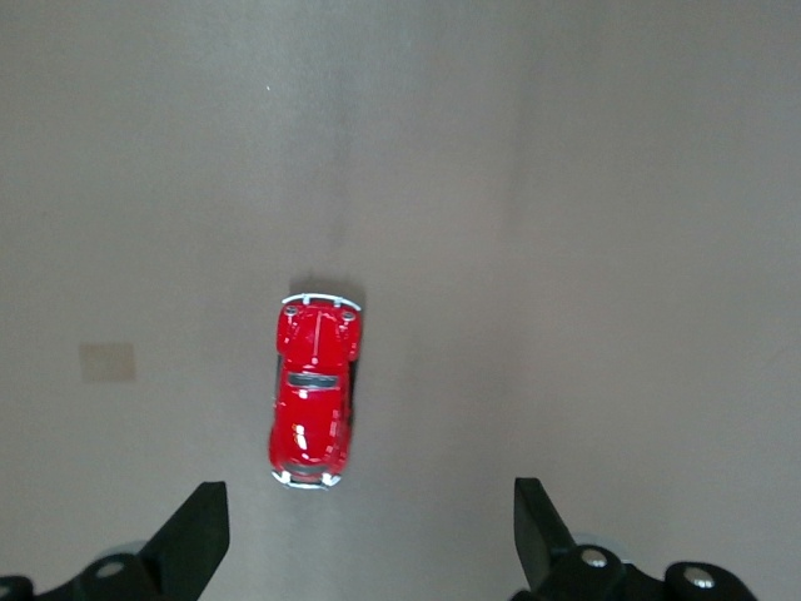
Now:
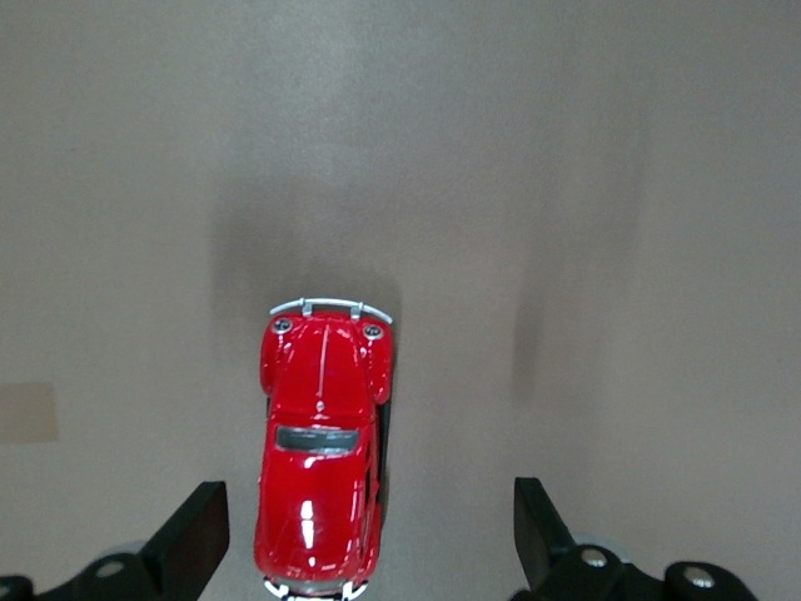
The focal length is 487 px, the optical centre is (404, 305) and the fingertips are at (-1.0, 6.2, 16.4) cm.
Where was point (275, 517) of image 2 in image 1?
[284, 429]
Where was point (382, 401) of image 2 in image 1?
[352, 359]
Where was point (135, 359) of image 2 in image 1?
[189, 329]
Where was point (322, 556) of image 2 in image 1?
[311, 453]
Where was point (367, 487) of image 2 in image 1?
[342, 411]
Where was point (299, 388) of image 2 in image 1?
[302, 350]
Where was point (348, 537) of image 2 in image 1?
[328, 443]
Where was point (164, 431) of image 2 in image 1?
[208, 377]
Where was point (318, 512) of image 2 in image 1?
[313, 424]
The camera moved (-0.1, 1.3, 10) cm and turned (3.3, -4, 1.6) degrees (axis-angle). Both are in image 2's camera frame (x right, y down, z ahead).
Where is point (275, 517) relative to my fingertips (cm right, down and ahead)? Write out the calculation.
In image 1: (284, 429)
Lens distortion: small
With the camera's turn undone = (284, 429) rotated by (-3.3, 4, -1.6) degrees = (322, 460)
Disparity in y = 460 - 517 = -57 px
Pixels from centre = 460 - 305 = 155 px
Depth = (focal length · move down - pixels from centre · move ahead) / disparity = (487 · 1.3 - 155 · 10) / (-57) = (633.1 - 1550) / (-57) = -916.9 / (-57) = 16.1 cm
Right of the camera = (x - centre x) · depth / focal length = (275 - 404) · 16.1 / 487 = -4.3 cm
Down from the camera = (y - centre y) · depth / focal length = (517 - 305) · 16.1 / 487 = 7.0 cm
From the fingertips = (right, down, depth) - fingertips = (-4.3, 7.0, 16.1) - (-1.0, 6.2, 16.4) = (-3.3, 0.8, -0.3) cm
Between the fingers? maybe
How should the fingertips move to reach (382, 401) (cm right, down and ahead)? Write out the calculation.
In image 1: (352, 359)
Lens distortion: small, but the point shifts too little to triangulate reliably
Depth ≈ 16.9 cm
Right of the camera = (x - centre x) · depth / focal length = (382 - 404) · 16.9 / 487 = -0.8 cm
Down from the camera = (y - centre y) · depth / focal length = (401 - 305) · 16.9 / 487 = 3.3 cm
From the fingertips = (right, down, depth) - fingertips = (-0.8, 3.3, 16.9) - (-1.0, 6.2, 16.4) = (0.2, -2.9, 0.5) cm
Between the fingers? no
